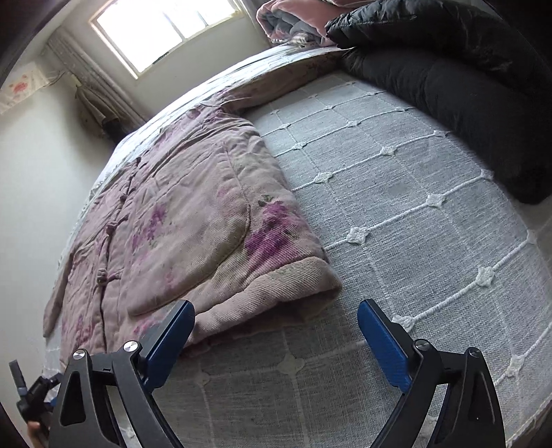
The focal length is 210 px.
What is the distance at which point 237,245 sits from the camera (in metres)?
0.139

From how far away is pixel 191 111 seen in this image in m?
0.405

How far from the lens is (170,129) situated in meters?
0.480

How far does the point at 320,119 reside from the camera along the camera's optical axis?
0.785 feet

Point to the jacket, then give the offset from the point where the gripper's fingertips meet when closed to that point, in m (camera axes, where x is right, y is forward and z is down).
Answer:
(186,220), offset (-0.088, 0.062, -0.056)

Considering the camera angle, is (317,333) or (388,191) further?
(388,191)

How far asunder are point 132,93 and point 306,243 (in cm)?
285.7

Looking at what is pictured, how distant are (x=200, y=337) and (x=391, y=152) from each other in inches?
8.57

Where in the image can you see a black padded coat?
(465,90)

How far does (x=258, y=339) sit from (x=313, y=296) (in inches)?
2.07

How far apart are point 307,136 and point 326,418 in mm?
268

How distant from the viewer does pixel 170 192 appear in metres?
0.245

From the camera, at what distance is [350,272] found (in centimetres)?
13.4

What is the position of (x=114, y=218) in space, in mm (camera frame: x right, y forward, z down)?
(-328, 336, -46)

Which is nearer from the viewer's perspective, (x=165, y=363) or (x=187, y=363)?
(x=165, y=363)

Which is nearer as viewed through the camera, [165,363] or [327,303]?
[165,363]

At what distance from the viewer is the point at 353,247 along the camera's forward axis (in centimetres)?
14.1

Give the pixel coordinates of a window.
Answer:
[165,31]

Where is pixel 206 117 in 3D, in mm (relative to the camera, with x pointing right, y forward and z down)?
(-134, 337, -234)

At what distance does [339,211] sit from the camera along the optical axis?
0.160 metres
